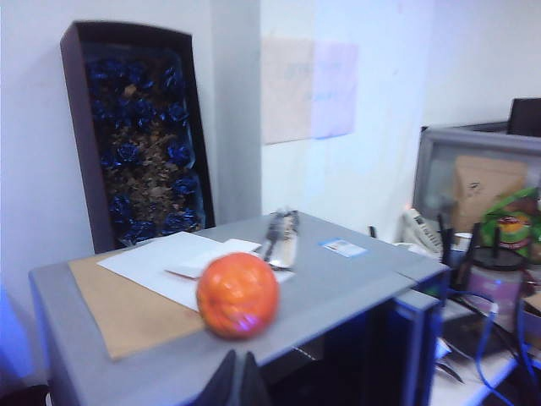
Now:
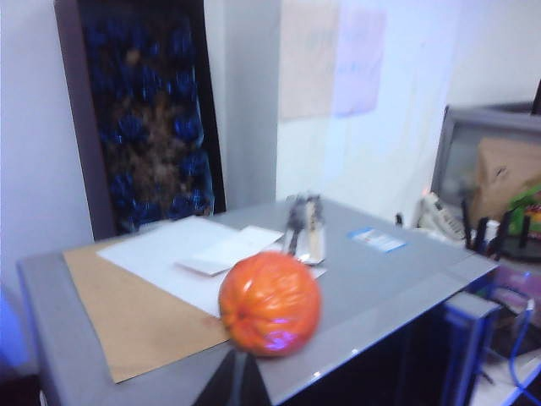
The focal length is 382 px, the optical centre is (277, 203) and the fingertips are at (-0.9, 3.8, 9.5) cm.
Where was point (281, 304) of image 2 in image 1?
[244, 293]
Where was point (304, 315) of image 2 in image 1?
[263, 301]
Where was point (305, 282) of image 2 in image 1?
[264, 275]
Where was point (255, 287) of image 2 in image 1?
[222, 279]
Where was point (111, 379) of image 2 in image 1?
[109, 357]
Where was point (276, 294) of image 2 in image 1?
[239, 284]
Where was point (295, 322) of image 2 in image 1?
[256, 307]
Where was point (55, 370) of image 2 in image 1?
[64, 352]
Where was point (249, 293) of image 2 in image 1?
[218, 284]
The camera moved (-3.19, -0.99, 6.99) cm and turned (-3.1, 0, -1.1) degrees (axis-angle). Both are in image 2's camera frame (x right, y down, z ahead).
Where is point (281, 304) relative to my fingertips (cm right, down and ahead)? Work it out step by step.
In image 1: (244, 293)
Lens distortion: small
With the camera's turn undone = (244, 293) rotated by (3.1, 0, 1.1) degrees = (243, 271)
Parallax in x = 243 − 281 = -38 px
Pixels from centre = 243 − 277 = -34 px
Depth = (focal length × move right − pixels from centre × move ahead) / parallax = (382 × (-3.19) − (-34) × 6.99) / (-38) = (-1218.58 − (-237.66)) / (-38) = -980.92 / (-38) = 25.8 cm
Right of the camera = (x − centre x) × depth / focal length = (281 − 277) × 25.8 / 382 = 0.3 cm
Down from the camera = (y − centre y) × depth / focal length = (304 − 203) × 25.8 / 382 = 6.8 cm
Offset = (right, down, depth) − fingertips = (0.3, 6.8, 25.8) − (-0.9, 3.8, 9.5) = (1.2, 3.0, 16.3) cm
Between the fingers? no
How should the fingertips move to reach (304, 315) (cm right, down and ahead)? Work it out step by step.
In image 1: (263, 301)
Lens distortion: small
With the camera's turn undone = (263, 301) rotated by (3.1, 0, 1.1) degrees = (262, 279)
Parallax in x = 262 − 304 = -42 px
Pixels from centre = 262 − 277 = -15 px
Depth = (focal length × move right − pixels from centre × move ahead) / parallax = (382 × (-3.19) − (-15) × 6.99) / (-42) = (-1218.58 − (-104.85)) / (-42) = -1113.73 / (-42) = 26.5 cm
Right of the camera = (x − centre x) × depth / focal length = (304 − 277) × 26.5 / 382 = 1.9 cm
Down from the camera = (y − centre y) × depth / focal length = (315 − 203) × 26.5 / 382 = 7.8 cm
Offset = (right, down, depth) − fingertips = (1.9, 7.8, 26.5) − (-0.9, 3.8, 9.5) = (2.8, 4.0, 17.0) cm
Between the fingers? no
